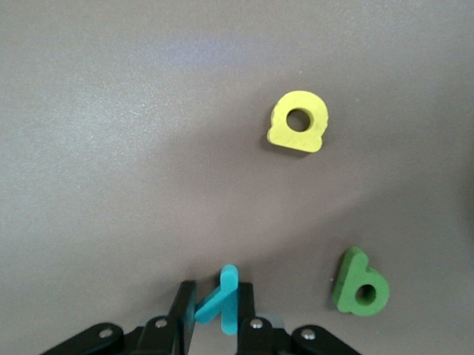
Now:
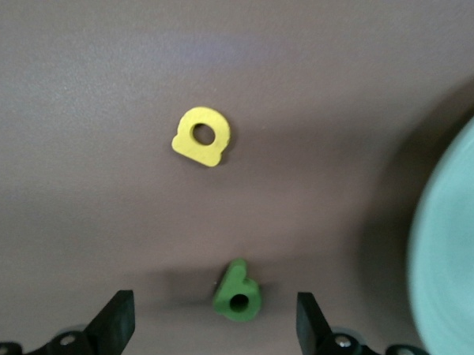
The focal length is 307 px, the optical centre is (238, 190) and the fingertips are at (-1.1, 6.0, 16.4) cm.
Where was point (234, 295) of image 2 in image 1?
[359, 287]
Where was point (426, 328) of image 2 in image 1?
out of view
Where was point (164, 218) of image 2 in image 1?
[267, 220]
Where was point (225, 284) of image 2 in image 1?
[347, 277]
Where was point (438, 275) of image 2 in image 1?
out of view
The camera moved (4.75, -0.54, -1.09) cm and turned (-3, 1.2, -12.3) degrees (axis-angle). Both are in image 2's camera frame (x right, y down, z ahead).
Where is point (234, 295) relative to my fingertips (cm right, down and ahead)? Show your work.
In image 1: (359, 287)
Lens distortion: small
With the camera's turn undone = (359, 287) rotated by (3, -1.2, 12.3) degrees = (329, 291)
Shift in x = 329 - 234 = 95 px
Pixels from centre = 329 - 238 = 91 px
Depth = (focal length * move right - pixels from centre * move ahead) / shift = (307 * 4.75 - 91 * (-1.09)) / 95 = (1458.25 - (-99.19)) / 95 = 1557.44 / 95 = 16.4 cm
Right of the camera = (x - centre x) * depth / focal length = (234 - 238) * 16.4 / 307 = -0.2 cm
Down from the camera = (y - centre y) * depth / focal length = (295 - 190) * 16.4 / 307 = 5.6 cm
Offset = (right, down, depth) - fingertips = (-0.2, 5.6, 16.4) - (-1.1, 6.0, 16.4) = (0.9, -0.4, 0.0) cm
Is that point where the fingertips would close? yes
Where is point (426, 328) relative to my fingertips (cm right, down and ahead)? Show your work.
In image 1: out of view, so can't triangulate
Estimated depth ≈ 14.5 cm
Right of the camera = (x - centre x) * depth / focal length = (426 - 238) * 14.5 / 307 = 8.9 cm
Down from the camera = (y - centre y) * depth / focal length = (328 - 190) * 14.5 / 307 = 6.5 cm
Offset = (right, down, depth) - fingertips = (8.9, 6.5, 14.5) - (-1.1, 6.0, 16.4) = (10.0, 0.5, -1.9) cm
Is that point where the fingertips would close? no
